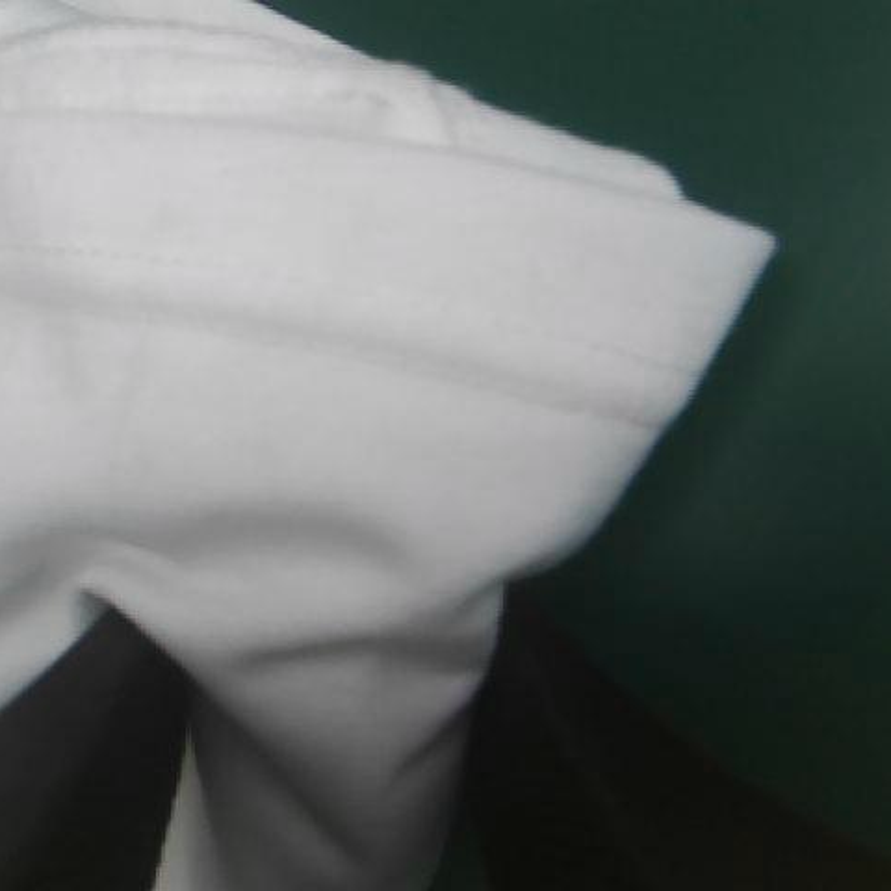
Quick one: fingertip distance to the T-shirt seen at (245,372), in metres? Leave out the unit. 0.041
